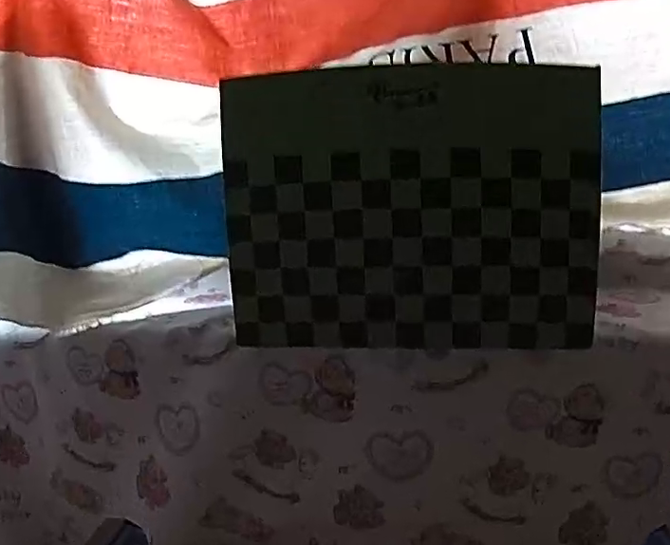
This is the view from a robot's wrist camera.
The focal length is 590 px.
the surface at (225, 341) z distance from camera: 31.5 centimetres
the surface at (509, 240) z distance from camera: 25.2 centimetres
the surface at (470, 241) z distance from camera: 25.5 centimetres
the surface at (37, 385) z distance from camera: 34.9 centimetres
